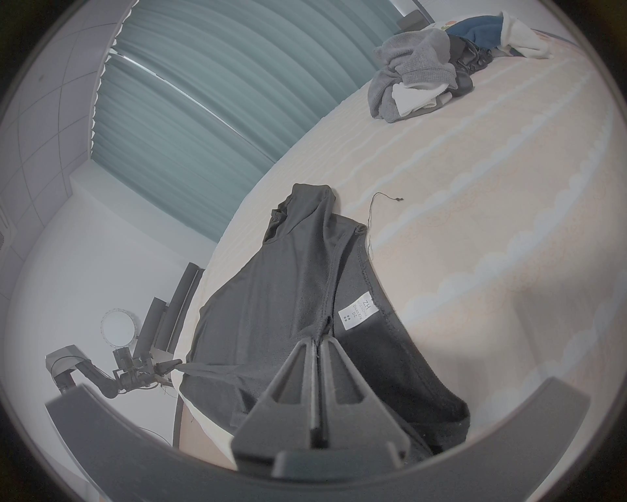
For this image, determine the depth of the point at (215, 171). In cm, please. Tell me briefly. Approximately 162.0 centimetres.
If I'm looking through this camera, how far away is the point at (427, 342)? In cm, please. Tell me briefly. Roughly 8.8 centimetres.
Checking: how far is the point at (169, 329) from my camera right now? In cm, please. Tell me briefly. About 151.3 centimetres from the camera.
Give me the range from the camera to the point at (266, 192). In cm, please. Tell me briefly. Maybe 73.9 centimetres.
